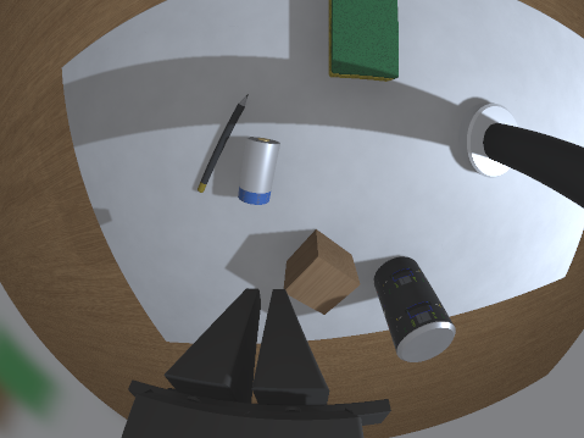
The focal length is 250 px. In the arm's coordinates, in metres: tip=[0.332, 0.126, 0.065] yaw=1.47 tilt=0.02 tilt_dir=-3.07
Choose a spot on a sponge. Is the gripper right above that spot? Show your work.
Sponge: at (363, 39)
Where the gripper would land: (285, 201)
Offset right in the image ≈ 0.070 m
Offset up in the image ≈ 0.166 m
Image right, in the arm's axes = (cos(yaw), sin(yaw)) = (cos(1.47), sin(1.47)) = (0.101, 0.995)
Image up, in the arm's axes = (-sin(yaw), cos(yaw)) = (-0.995, 0.101)
Move = offset right × image right + offset up × image up = 0.070 × (0.101, 0.995) + 0.166 × (-0.995, 0.101) = (-0.158, 0.086) m
New position = tip + move = (0.332, 0.126) + (-0.158, 0.086) = (0.174, 0.212) m
Distance to move = √((-0.158)² + 0.086²) = 0.180 m
Lined up (within 0.02 m)? 0.180 ≥ 0.02, so no
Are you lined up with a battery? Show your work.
Battery: at (257, 170)
Where the gripper would land: (285, 201)
Offset right in the image ≈ -0.022 m
Offset up in the image ≈ 0.043 m
Image right, in the arm's axes = (cos(yaw), sin(yaw)) = (cos(1.47), sin(1.47)) = (0.101, 0.995)
Image up, in the arm's axes = (-sin(yaw), cos(yaw)) = (-0.995, 0.101)
Move = offset right × image right + offset up × image up = -0.022 × (0.101, 0.995) + 0.043 × (-0.995, 0.101) = (-0.045, -0.018) m
New position = tip + move = (0.332, 0.126) + (-0.045, -0.018) = (0.287, 0.108) m
Distance to move = √((-0.045)² + (-0.018)²) = 0.048 m
Lined up (within 0.02 m)? 0.048 ≥ 0.02, so no
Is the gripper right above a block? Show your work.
Block: at (320, 273)
Where the gripper would land: (285, 201)
Offset right in the image ≈ 0.037 m
Offset up in the image ≈ -0.055 m
Image right, in the arm's axes = (cos(yaw), sin(yaw)) = (cos(1.47), sin(1.47)) = (0.101, 0.995)
Image up, in the arm's axes = (-sin(yaw), cos(yaw)) = (-0.995, 0.101)
Move = offset right × image right + offset up × image up = 0.037 × (0.101, 0.995) + (-0.055) × (-0.995, 0.101) = (0.058, 0.031) m
New position = tip + move = (0.332, 0.126) + (0.058, 0.031) = (0.390, 0.157) m
Distance to move = √(0.058² + 0.031²) = 0.066 m
Lined up (within 0.02 m)? 0.066 ≥ 0.02, so no
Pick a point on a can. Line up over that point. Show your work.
Can: at (412, 310)
Where the gripper would land: (285, 201)
Offset right in the image ≈ 0.128 m
Offset up in the image ≈ -0.075 m
Image right, in the arm's axes = (cos(yaw), sin(yaw)) = (cos(1.47), sin(1.47)) = (0.101, 0.995)
Image up, in the arm's axes = (-sin(yaw), cos(yaw)) = (-0.995, 0.101)
Move = offset right × image right + offset up × image up = 0.128 × (0.101, 0.995) + (-0.075) × (-0.995, 0.101) = (0.088, 0.120) m
New position = tip + move = (0.332, 0.126) + (0.088, 0.120) = (0.420, 0.246) m
Distance to move = √(0.088² + 0.120²) = 0.149 m
Lined up already (within 0.02 m)? 0.149 ≥ 0.02, so no
